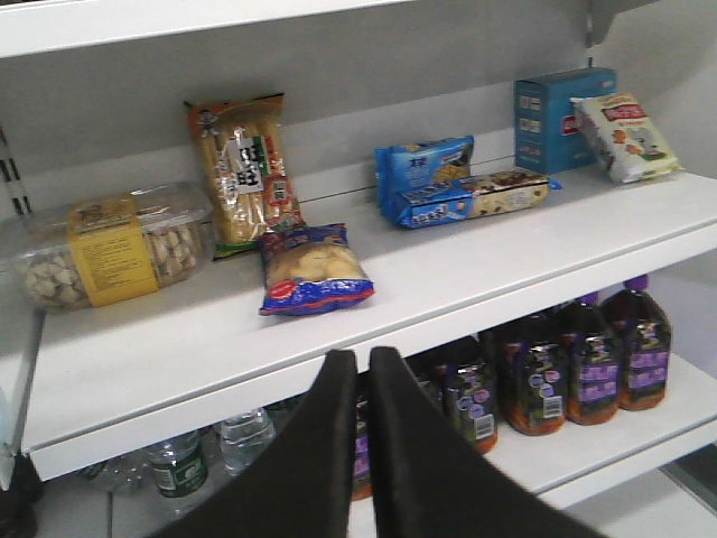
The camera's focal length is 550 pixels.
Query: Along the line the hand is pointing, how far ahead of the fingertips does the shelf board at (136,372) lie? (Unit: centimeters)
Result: about 33.2 cm
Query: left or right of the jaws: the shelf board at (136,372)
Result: left
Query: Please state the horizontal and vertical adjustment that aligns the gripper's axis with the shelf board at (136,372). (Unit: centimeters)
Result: left: 19.8 cm, down: 21.4 cm
